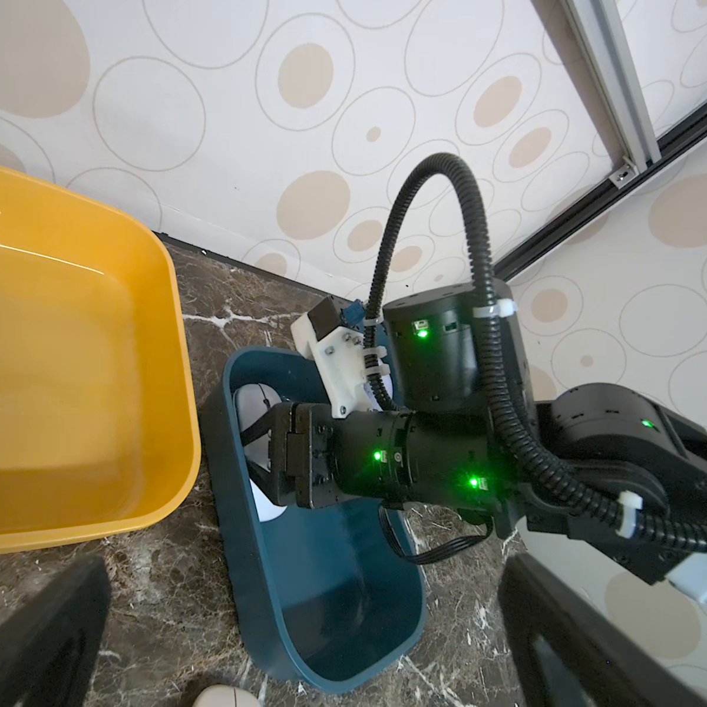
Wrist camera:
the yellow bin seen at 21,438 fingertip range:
0.244m
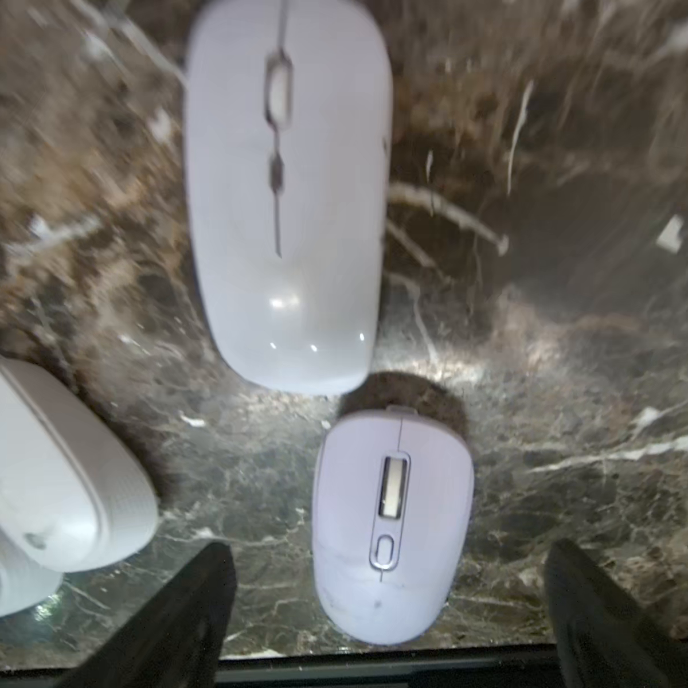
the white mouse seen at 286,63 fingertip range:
0.118m
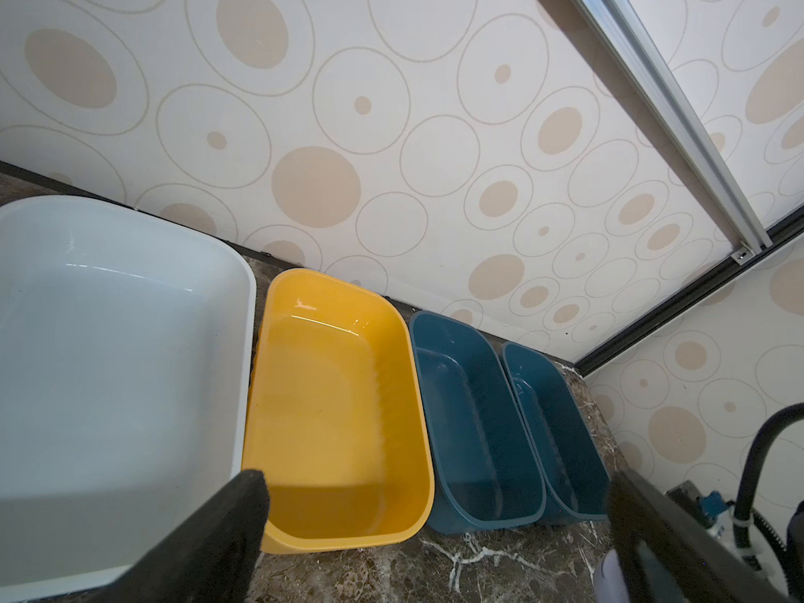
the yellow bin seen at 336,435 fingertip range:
0.287m
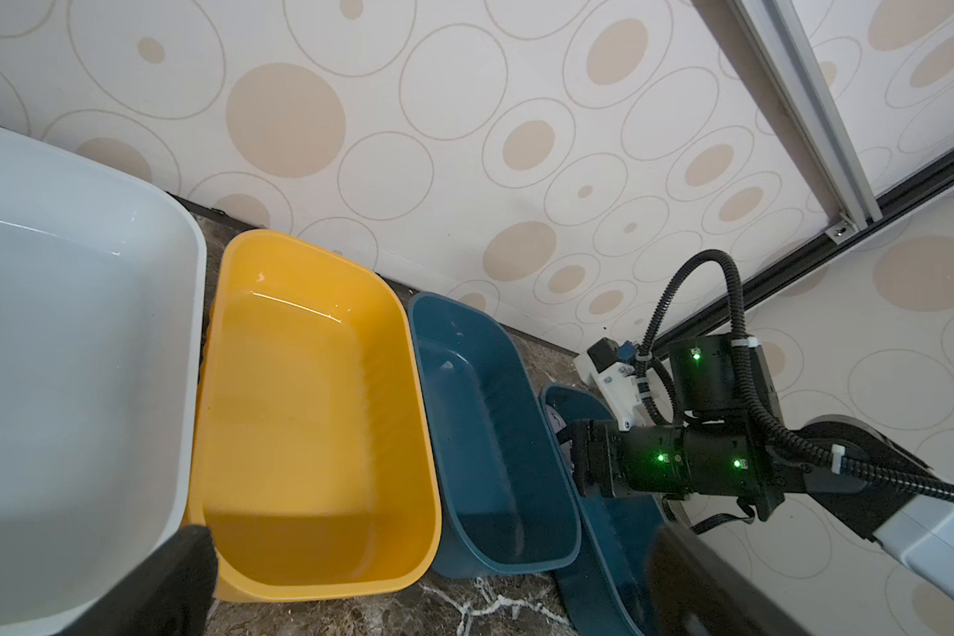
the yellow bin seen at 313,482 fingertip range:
0.253m
